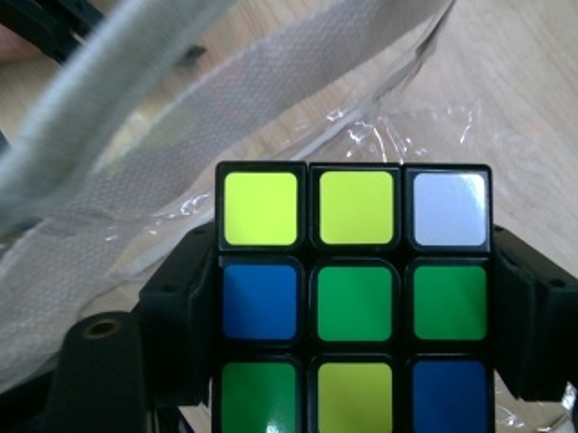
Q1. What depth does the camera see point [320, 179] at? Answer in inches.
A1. 3.2 in

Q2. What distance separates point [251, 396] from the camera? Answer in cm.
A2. 7.8 cm

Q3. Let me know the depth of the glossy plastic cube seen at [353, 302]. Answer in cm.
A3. 7.9 cm

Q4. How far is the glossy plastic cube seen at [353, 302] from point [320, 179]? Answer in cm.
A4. 2.6 cm

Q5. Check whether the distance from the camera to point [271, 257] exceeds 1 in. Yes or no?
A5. yes

